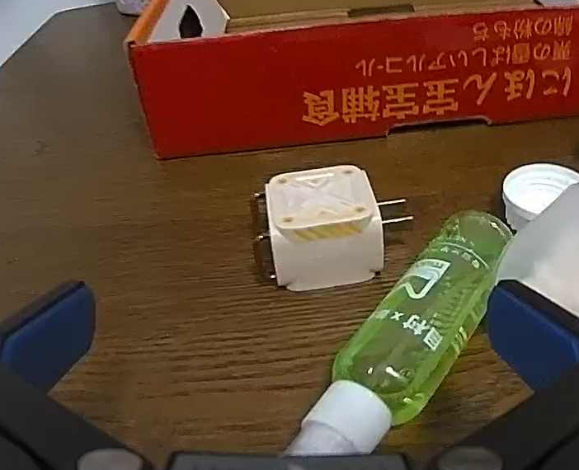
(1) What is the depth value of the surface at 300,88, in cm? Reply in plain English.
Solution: From the viewpoint of this photo, the surface at 300,88 is 31.6 cm away.
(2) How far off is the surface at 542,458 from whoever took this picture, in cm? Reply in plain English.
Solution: The range from the camera to the surface at 542,458 is 6.5 cm.
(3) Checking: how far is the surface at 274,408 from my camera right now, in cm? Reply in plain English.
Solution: The z-distance from the camera to the surface at 274,408 is 20.5 cm.
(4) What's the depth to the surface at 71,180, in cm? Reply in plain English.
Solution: The surface at 71,180 lies at roughly 34.1 cm from the camera.
